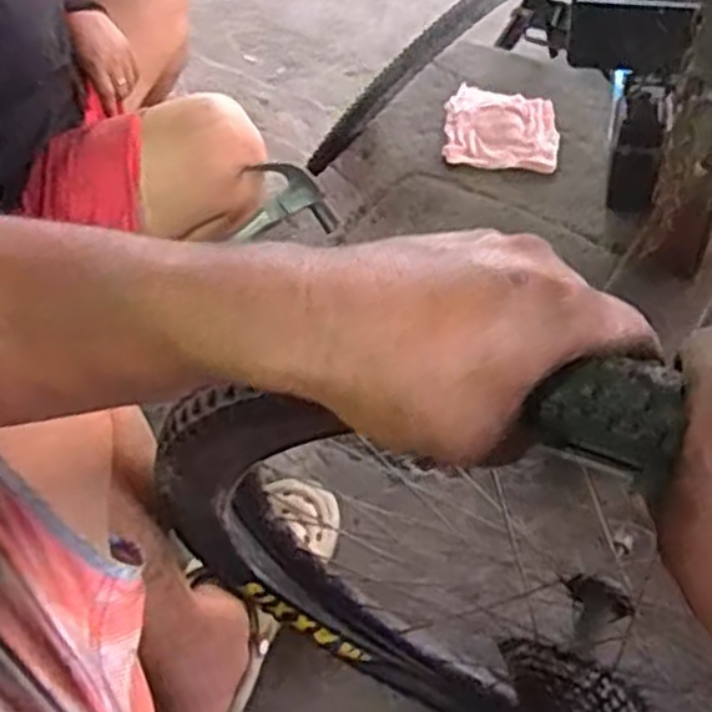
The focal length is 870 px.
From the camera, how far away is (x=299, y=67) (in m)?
2.791

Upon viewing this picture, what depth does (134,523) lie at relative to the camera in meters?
0.693

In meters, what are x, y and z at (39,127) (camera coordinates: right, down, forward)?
(-0.358, -0.263, 1.044)

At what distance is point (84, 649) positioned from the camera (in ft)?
1.790

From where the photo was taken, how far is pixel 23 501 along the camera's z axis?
0.543 m

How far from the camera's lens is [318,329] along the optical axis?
30.6cm

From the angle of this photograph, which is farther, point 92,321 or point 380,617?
point 380,617

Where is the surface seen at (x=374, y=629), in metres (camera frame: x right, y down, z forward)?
(0.020, 0.249, 0.825)

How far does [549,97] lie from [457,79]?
6.32 inches

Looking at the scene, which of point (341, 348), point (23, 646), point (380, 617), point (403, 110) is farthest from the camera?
point (403, 110)

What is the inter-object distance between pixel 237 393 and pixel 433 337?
0.178 metres

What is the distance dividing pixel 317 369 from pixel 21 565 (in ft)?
0.998

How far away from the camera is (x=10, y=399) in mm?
348

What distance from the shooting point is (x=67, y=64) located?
1080 millimetres

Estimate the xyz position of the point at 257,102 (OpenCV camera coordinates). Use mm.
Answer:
(-267, -702, 2434)

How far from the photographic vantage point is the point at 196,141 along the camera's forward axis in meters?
1.093

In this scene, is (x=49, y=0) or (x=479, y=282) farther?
(x=49, y=0)

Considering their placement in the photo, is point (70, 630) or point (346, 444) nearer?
point (70, 630)

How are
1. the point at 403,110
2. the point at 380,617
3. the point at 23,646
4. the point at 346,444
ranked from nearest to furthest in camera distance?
the point at 23,646
the point at 380,617
the point at 346,444
the point at 403,110

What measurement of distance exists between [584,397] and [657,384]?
2.9cm

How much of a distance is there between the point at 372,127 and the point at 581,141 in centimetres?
33.5

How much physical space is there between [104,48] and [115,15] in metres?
0.144

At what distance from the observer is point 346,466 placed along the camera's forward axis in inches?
41.90
